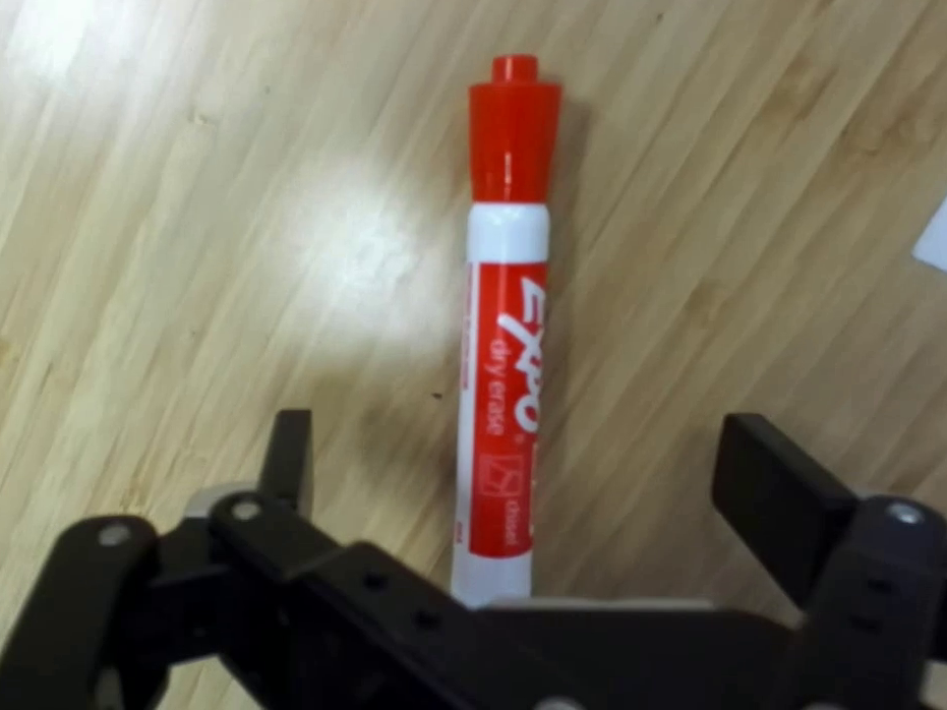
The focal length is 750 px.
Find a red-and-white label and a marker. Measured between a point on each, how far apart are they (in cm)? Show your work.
Red-and-white label: pixel (513, 284), depth ≈ 14.8 cm
Marker: pixel (517, 101), depth ≈ 14.1 cm
Gap in the image plane ≈ 3.4 cm
Depth gap = 14.8 − 14.1 = 0.7 cm
Distance = √(gap in the image plane² + depth gap²) = √(3.4² + 0.7²) = 3.5 cm
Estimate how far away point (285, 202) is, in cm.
16.7
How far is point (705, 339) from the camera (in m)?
0.161
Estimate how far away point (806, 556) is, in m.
0.129
